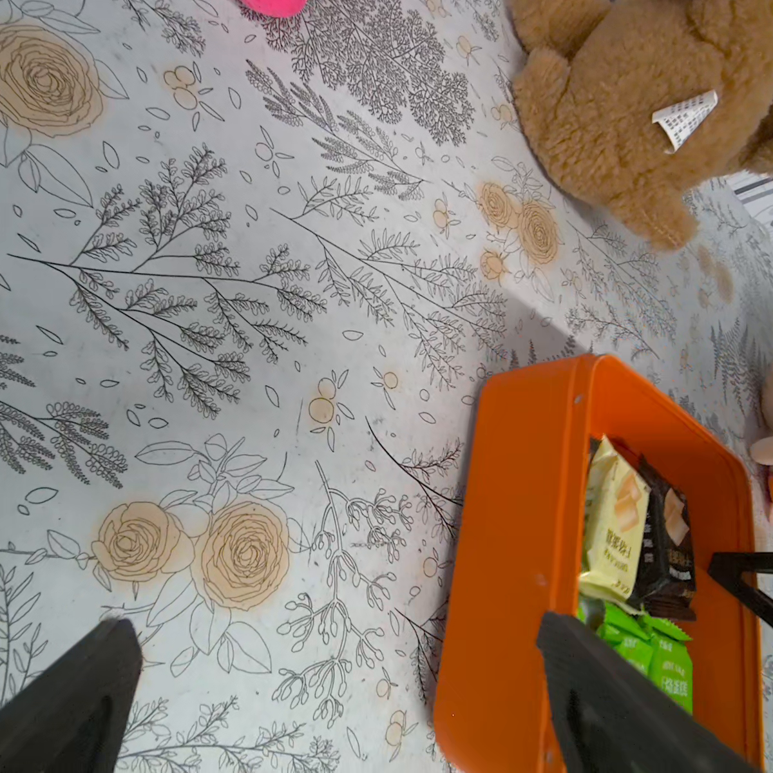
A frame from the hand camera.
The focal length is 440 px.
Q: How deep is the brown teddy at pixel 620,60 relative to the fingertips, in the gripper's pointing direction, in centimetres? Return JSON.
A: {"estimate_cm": 23.7}
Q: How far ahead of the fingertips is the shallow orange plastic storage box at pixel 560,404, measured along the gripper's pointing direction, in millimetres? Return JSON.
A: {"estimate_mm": 116}
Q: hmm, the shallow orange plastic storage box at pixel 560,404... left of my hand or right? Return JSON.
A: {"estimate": "right"}
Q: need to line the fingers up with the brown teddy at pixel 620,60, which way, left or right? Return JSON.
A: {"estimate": "right"}
